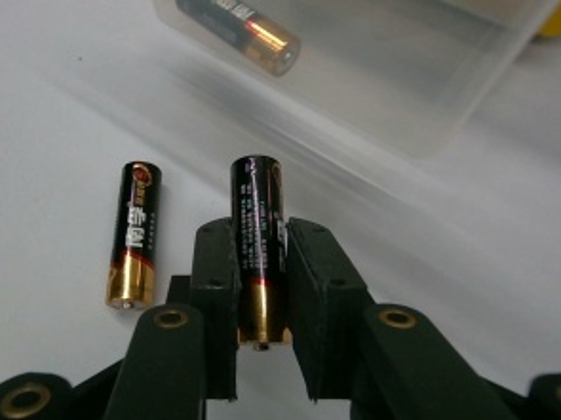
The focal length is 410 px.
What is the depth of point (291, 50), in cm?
13.3
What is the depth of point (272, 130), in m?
0.160
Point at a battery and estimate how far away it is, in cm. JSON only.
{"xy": [130, 289], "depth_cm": 12.5}
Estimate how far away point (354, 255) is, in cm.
13.6
